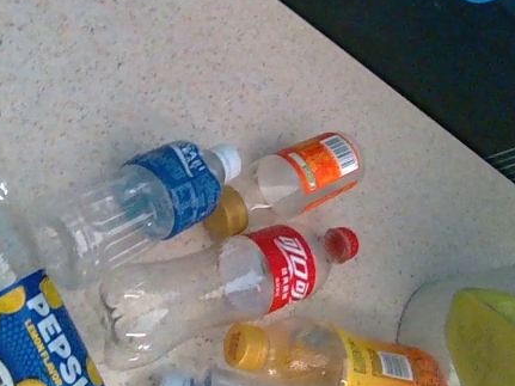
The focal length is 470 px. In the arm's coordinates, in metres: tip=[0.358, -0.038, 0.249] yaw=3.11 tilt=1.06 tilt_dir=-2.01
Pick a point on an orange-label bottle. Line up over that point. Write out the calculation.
Orange-label bottle: pixel (306, 173)
Where the gripper would land: (6, 341)
Gap right in the image ~ 0.211 m
Gap up in the image ~ 0.136 m
Image right, in the arm's axes = (cos(yaw), sin(yaw)) = (cos(3.11), sin(3.11)) = (-1.000, 0.032)
Image up, in the arm's axes = (-sin(yaw), cos(yaw)) = (-0.032, -1.000)
Move = gap right * image right + gap up * image up = 0.211 * (-1.000, 0.032) + 0.136 * (-0.032, -1.000) = (-0.215, -0.129) m
New position = tip + move = (0.358, -0.038) + (-0.215, -0.129) = (0.143, -0.167) m
Distance to move = sqrt((-0.215)**2 + (-0.129)**2) = 0.251 m
Lined up already (within 0.02 m)? 0.251 >= 0.02, so no
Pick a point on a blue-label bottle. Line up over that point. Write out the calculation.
Blue-label bottle: pixel (139, 212)
Where the gripper would land: (6, 341)
Gap right in the image ~ 0.066 m
Gap up in the image ~ 0.077 m
Image right, in the arm's axes = (cos(yaw), sin(yaw)) = (cos(3.11), sin(3.11)) = (-1.000, 0.032)
Image up, in the arm's axes = (-sin(yaw), cos(yaw)) = (-0.032, -1.000)
Move = gap right * image right + gap up * image up = 0.066 * (-1.000, 0.032) + 0.077 * (-0.032, -1.000) = (-0.068, -0.075) m
New position = tip + move = (0.358, -0.038) + (-0.068, -0.075) = (0.290, -0.113) m
Distance to move = sqrt((-0.068)**2 + (-0.075)**2) = 0.101 m
Lined up already (within 0.02 m)? 0.101 >= 0.02, so no
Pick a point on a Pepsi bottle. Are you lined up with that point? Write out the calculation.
Pepsi bottle: pixel (37, 361)
Where the gripper would land: (6, 341)
Gap right in the image ~ 0.016 m
Gap up in the image ~ -0.008 m
Image right, in the arm's axes = (cos(yaw), sin(yaw)) = (cos(3.11), sin(3.11)) = (-1.000, 0.032)
Image up, in the arm's axes = (-sin(yaw), cos(yaw)) = (-0.032, -1.000)
Move = gap right * image right + gap up * image up = 0.016 * (-1.000, 0.032) + (-0.008) * (-0.032, -1.000) = (-0.016, 0.009) m
New position = tip + move = (0.358, -0.038) + (-0.016, 0.009) = (0.342, -0.029) m
Distance to move = sqrt((-0.016)**2 + 0.009**2) = 0.018 m
Lined up (within 0.02 m)? 0.018 < 0.02, so yes
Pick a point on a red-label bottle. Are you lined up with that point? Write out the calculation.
Red-label bottle: pixel (222, 289)
Where the gripper would land: (6, 341)
Gap right in the image ~ 0.136 m
Gap up in the image ~ 0.037 m
Image right, in the arm's axes = (cos(yaw), sin(yaw)) = (cos(3.11), sin(3.11)) = (-1.000, 0.032)
Image up, in the arm's axes = (-sin(yaw), cos(yaw)) = (-0.032, -1.000)
Move = gap right * image right + gap up * image up = 0.136 * (-1.000, 0.032) + 0.037 * (-0.032, -1.000) = (-0.137, -0.033) m
New position = tip + move = (0.358, -0.038) + (-0.137, -0.033) = (0.221, -0.071) m
Distance to move = sqrt((-0.137)**2 + (-0.033)**2) = 0.141 m
Lined up (within 0.02 m)? 0.141 >= 0.02, so no
